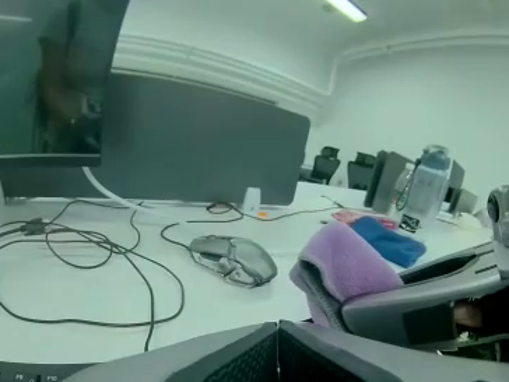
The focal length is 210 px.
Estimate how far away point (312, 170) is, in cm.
308.3
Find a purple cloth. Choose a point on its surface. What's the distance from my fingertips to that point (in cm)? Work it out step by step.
Where the fingertips would meet: at (287, 315), depth ≈ 11.0 cm
Purple cloth: at (337, 263), depth ≈ 13.6 cm
Forward = object depth - fingertip depth = 13.6 - 11.0 = 2.6 cm
Right of the fingertips ≈ 3.5 cm
Down from the fingertips ≈ -2.3 cm
Total distance = √(forward² + right² + down²) = √(2.6² + 3.5² + (-2.3)²) = 4.9 cm
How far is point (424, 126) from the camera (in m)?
2.297
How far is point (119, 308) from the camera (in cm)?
15.7
